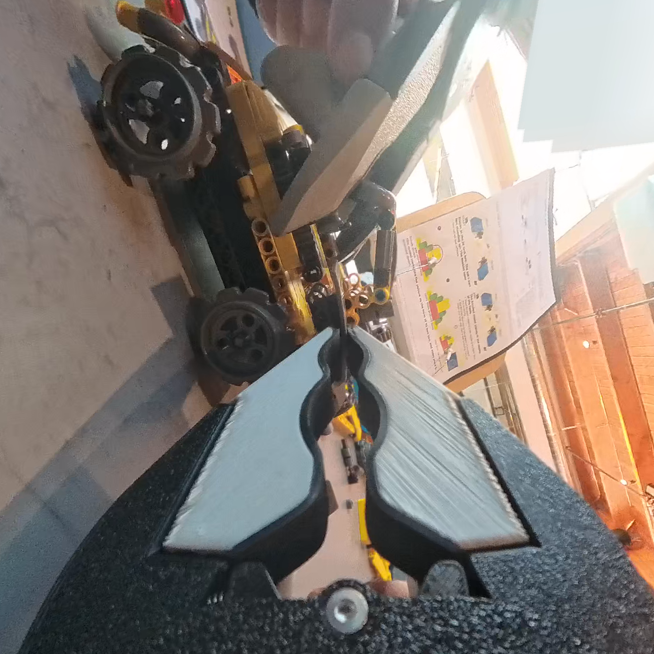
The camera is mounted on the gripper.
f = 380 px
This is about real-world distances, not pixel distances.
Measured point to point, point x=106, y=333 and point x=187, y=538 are 7.4 centimeters apart.
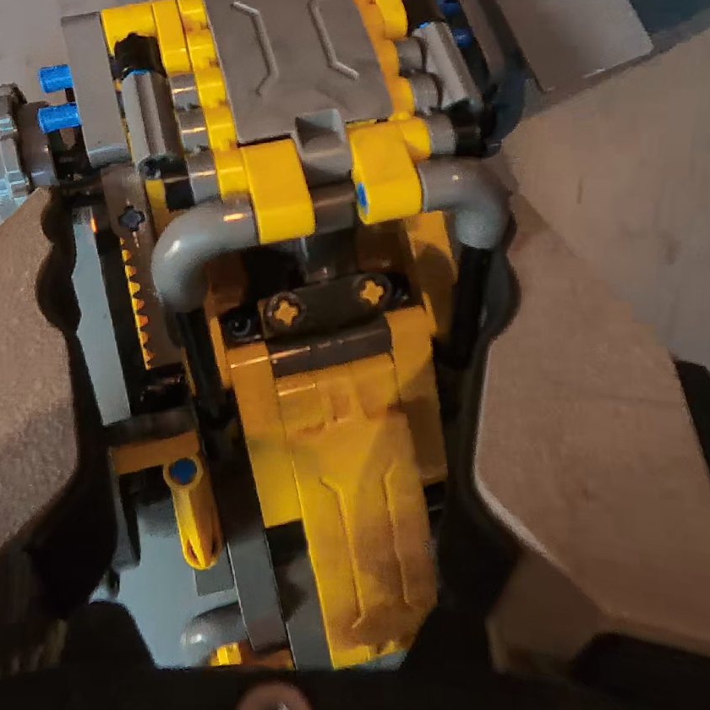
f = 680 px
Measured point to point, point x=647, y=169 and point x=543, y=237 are 11.0 centimeters apart.
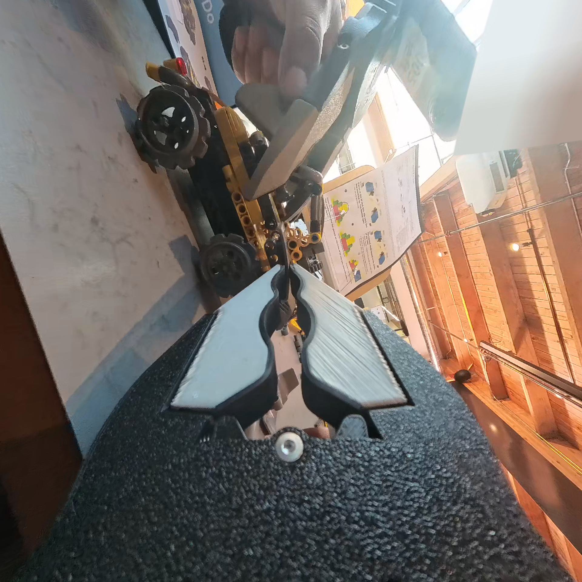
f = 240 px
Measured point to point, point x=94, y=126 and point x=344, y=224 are 56.8 centimeters apart.
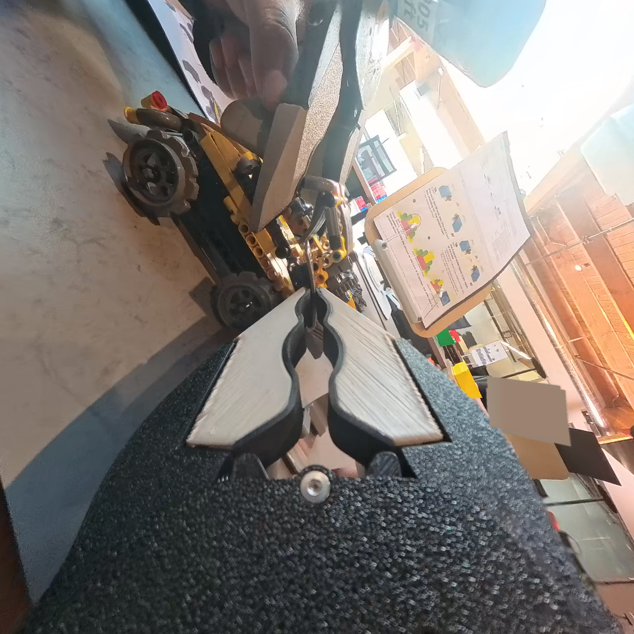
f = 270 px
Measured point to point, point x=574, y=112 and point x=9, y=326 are 725.5 centimeters apart.
